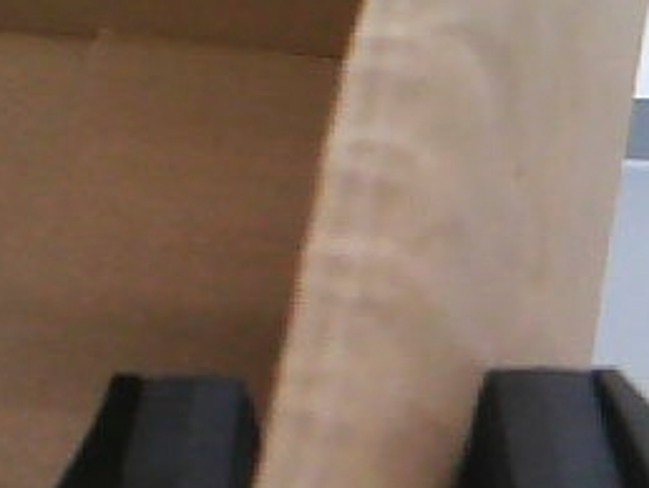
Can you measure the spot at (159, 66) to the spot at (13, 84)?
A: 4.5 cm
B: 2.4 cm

A: 4.5 cm

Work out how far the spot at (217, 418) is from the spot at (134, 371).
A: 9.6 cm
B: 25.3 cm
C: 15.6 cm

B: 25.3 cm

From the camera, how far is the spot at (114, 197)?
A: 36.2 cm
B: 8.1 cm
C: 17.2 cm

A: 36.2 cm

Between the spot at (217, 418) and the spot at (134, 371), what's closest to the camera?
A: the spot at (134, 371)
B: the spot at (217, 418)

B: the spot at (217, 418)

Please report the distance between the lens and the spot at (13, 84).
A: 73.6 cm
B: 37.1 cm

B: 37.1 cm

